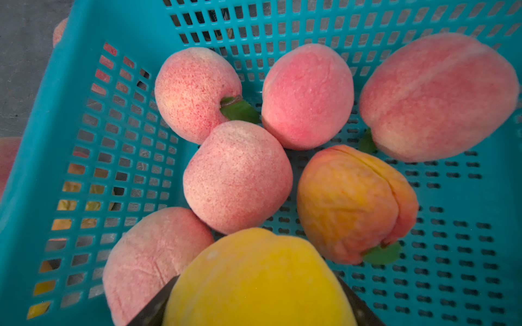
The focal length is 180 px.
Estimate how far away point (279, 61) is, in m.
0.134
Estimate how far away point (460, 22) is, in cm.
12.4
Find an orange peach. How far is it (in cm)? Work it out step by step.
Position in the image: (353, 203)
Endpoints: (303, 228), (398, 172)
Span in pixels = sqrt((398 - 303)**2 + (228 - 172)**2) = 110 px
Physical span ~ 6.6 cm
Distance from the camera = focal length * physical span / span in pixels = 180 * 6.6 / 110 = 10.8 cm
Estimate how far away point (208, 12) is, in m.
0.137
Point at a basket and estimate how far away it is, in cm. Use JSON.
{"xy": [56, 113], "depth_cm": 10.7}
